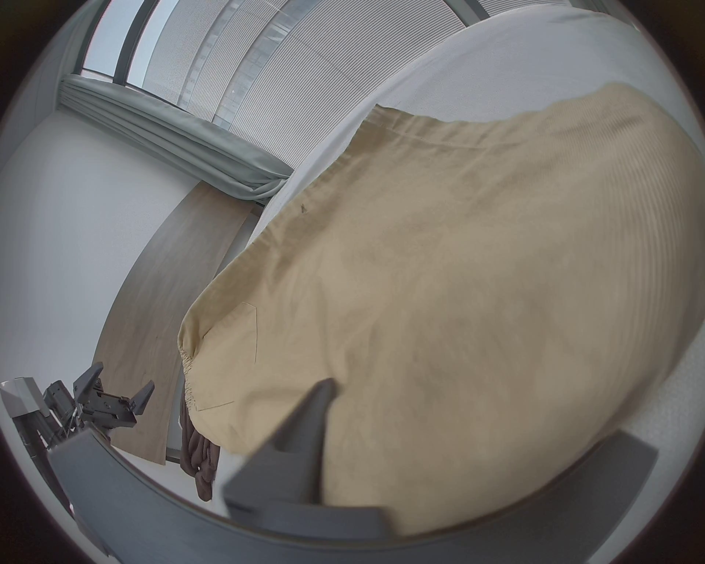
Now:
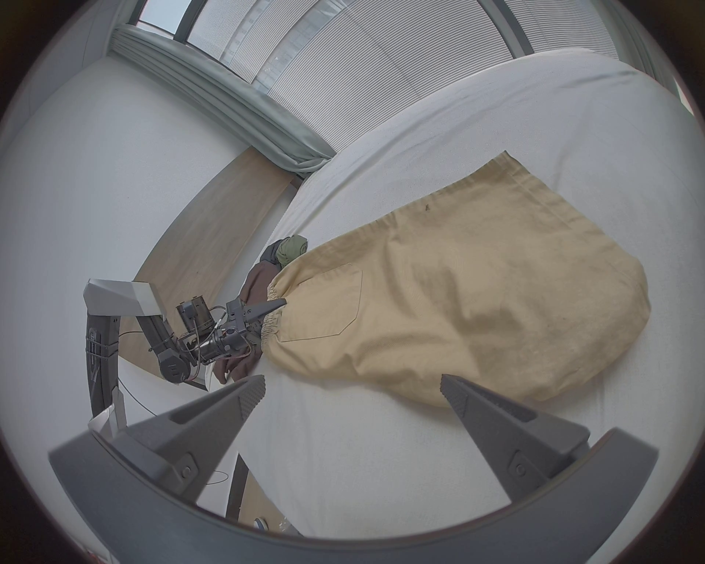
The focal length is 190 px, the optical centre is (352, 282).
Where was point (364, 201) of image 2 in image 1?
hidden
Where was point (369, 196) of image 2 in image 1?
hidden
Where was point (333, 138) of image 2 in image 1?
[291, 157]
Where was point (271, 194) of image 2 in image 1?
[230, 229]
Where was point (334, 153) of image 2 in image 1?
[291, 171]
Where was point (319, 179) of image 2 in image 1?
[276, 202]
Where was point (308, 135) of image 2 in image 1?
[260, 156]
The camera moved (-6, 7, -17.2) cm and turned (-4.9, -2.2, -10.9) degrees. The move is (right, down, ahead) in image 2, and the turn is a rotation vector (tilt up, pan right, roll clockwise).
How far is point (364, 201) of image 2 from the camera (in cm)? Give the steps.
In image 1: hidden, so can't triangulate
Depth ≈ 42.2 cm
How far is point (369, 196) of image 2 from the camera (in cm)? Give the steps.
In image 1: hidden, so can't triangulate
Depth ≈ 41.5 cm
